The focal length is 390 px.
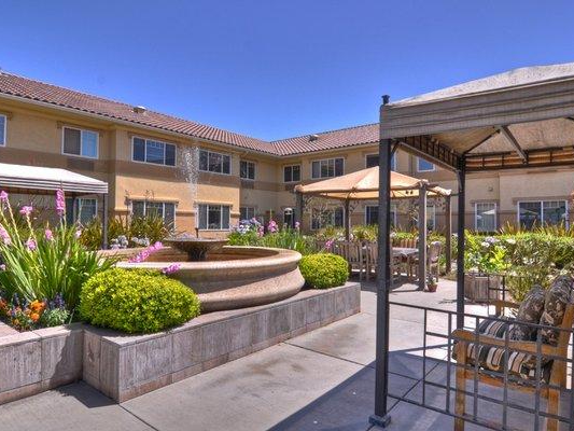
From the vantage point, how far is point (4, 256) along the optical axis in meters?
4.65

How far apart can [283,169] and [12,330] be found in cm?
2446

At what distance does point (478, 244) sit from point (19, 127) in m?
17.3

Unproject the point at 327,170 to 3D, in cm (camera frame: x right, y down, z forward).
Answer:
(268, -293, 2579)

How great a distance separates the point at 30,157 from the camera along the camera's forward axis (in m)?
15.7

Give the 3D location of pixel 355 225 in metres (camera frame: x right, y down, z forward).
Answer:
(4.24, 0.63, 24.21)

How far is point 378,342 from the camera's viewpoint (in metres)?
3.40

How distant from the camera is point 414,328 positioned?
6219mm

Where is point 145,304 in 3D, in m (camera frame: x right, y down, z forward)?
(-1.45, 0.91, 4.02)

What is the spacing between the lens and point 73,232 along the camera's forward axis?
197 inches

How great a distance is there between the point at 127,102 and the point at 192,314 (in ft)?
72.6

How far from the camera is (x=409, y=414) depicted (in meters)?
3.48

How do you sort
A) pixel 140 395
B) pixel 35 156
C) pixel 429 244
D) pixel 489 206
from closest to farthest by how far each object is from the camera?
pixel 140 395, pixel 429 244, pixel 35 156, pixel 489 206

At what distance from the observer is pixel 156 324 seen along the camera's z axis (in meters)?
3.99

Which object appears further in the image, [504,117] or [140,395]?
[140,395]

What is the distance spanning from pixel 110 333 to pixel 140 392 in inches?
25.9

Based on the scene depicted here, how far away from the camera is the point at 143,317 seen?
397 centimetres

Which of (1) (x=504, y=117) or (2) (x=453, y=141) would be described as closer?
(1) (x=504, y=117)

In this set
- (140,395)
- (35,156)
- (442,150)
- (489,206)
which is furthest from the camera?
(489,206)

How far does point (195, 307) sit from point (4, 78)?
733 inches

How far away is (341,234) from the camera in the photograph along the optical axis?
1757 cm

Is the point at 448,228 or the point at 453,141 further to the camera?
the point at 448,228

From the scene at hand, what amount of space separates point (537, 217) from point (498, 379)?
19.8 m
